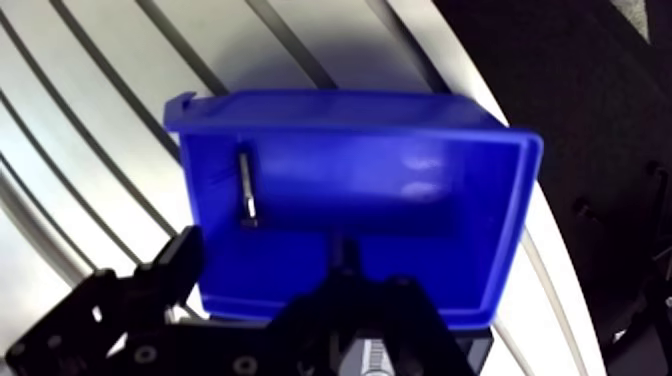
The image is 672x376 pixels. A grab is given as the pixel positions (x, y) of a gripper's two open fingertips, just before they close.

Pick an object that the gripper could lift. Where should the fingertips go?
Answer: [[421, 150], [430, 69]]

